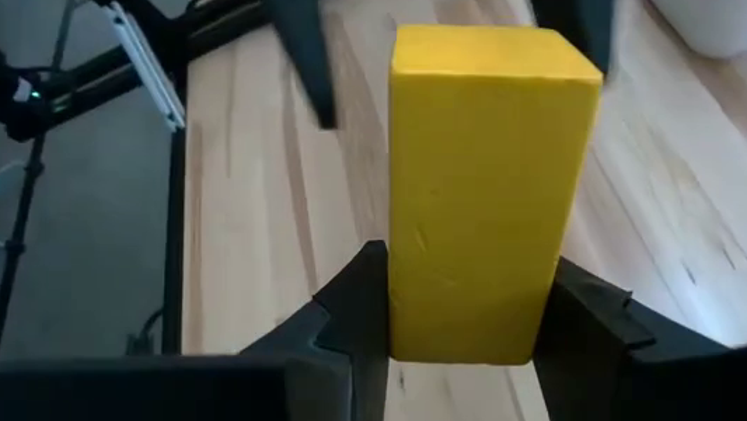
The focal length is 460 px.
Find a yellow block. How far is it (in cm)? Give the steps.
Location: (485, 188)
Opposite edges: (390, 192), (572, 196)
Span in pixels = sqrt((572 - 390)**2 + (196 - 192)**2) = 182 px
Real span ~ 2.9 cm
Depth = focal length * real span / span in pixels = 460 * 2.9 / 182 = 7.3 cm
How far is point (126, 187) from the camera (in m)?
1.849
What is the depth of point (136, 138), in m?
1.973
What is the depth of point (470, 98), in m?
0.064
